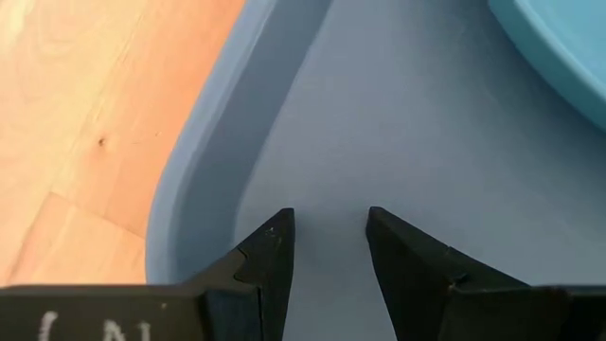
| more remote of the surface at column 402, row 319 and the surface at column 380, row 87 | The surface at column 380, row 87. |
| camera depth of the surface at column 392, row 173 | 11.1 cm. |
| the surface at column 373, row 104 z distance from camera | 11.2 cm. |
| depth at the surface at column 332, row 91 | 11.3 cm. |
